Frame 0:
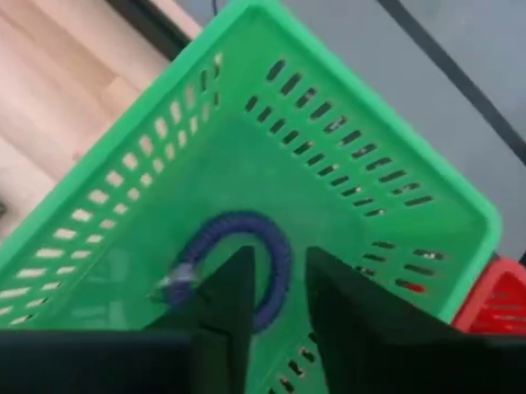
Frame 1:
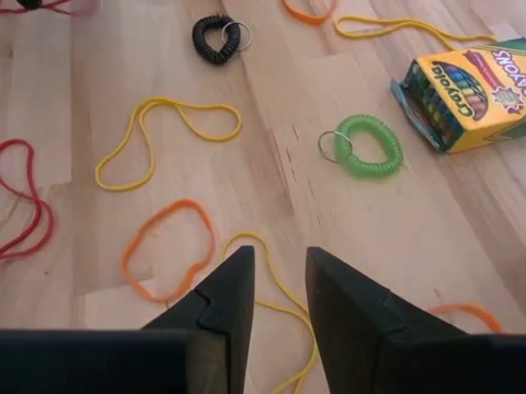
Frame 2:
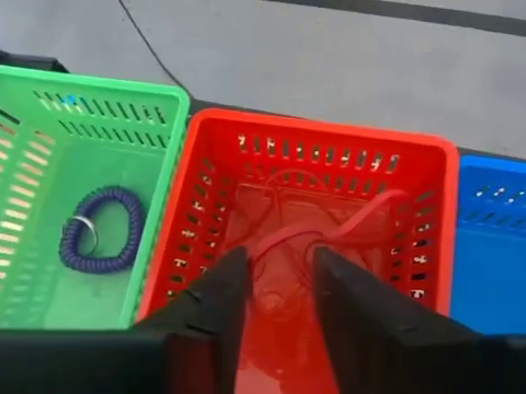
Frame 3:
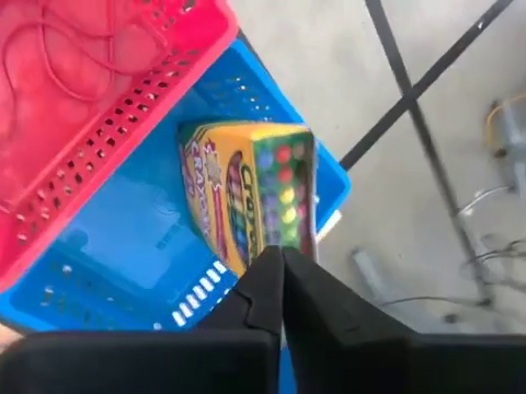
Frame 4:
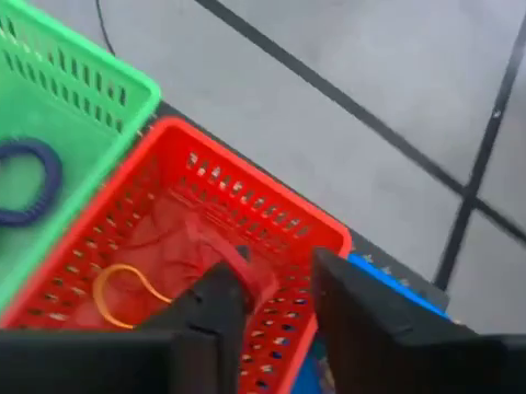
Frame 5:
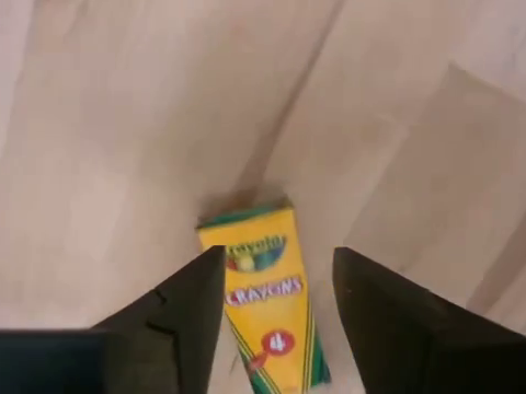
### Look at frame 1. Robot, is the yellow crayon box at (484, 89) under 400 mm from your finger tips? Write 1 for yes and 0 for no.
1

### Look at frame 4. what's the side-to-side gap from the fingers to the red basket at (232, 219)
Left by 22 mm.

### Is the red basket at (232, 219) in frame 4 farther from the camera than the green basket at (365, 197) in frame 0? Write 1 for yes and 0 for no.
1

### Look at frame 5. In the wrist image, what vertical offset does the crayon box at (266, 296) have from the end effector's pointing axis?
Down by 31 mm.

